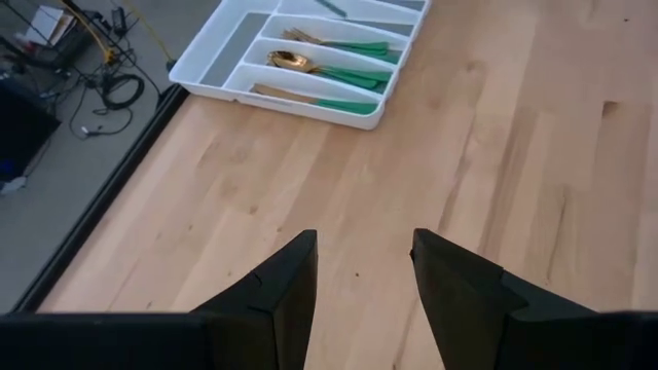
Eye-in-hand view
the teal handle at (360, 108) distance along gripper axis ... 15.6 inches
